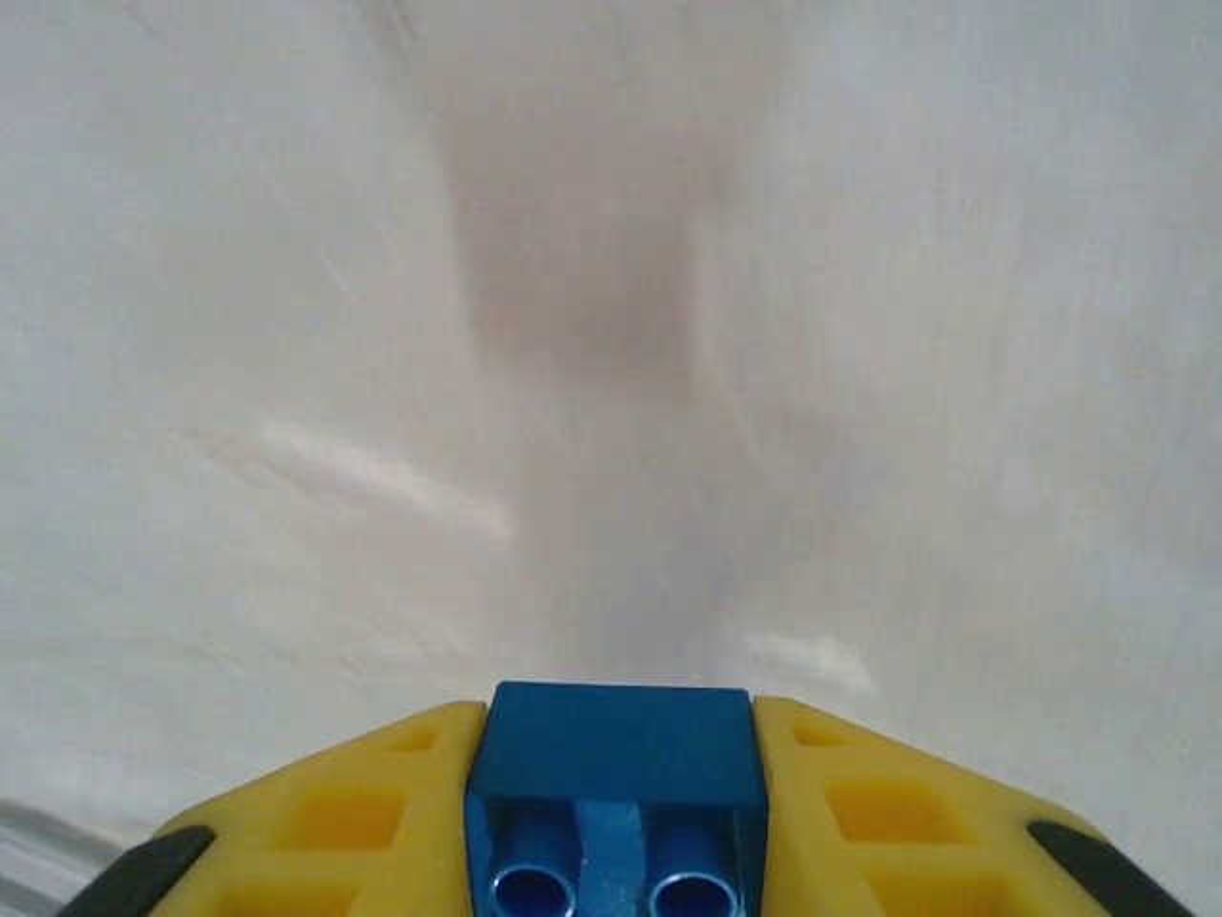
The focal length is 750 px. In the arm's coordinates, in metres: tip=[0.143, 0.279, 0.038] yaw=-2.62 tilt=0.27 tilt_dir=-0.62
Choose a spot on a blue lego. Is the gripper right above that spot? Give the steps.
Blue lego: at (615, 784)
Where the gripper would land: (614, 744)
Offset right in the image: about 0.001 m
Offset up in the image: about 0.008 m (as if seen from straight overhead; perspective puts the point's pixel below the landing spot)
Image right, in the arm's axes = (cos(yaw), sin(yaw)) = (cos(-2.62), sin(-2.62)) = (-0.867, -0.498)
Image up, in the arm's axes = (-sin(yaw), cos(yaw)) = (0.498, -0.867)
Move = offset right * image right + offset up * image up = 0.001 * (-0.867, -0.498) + 0.008 * (0.498, -0.867) = (0.003, -0.007) m
Target = tip + move = (0.143, 0.279) + (0.003, -0.007) = (0.146, 0.272) m
Length of the move = sqrt(0.003^2 + (-0.007)^2) = 0.008 m
Lined up (within 0.02 m)? 0.008 < 0.02, so yes
